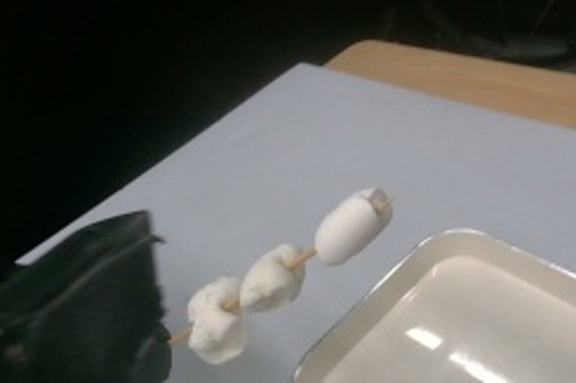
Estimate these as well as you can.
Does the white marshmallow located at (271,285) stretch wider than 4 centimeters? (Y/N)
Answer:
N.
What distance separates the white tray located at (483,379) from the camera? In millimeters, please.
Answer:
261
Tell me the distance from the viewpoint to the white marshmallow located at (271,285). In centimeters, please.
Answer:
17.1
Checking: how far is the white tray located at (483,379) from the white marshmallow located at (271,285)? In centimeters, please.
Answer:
14.5
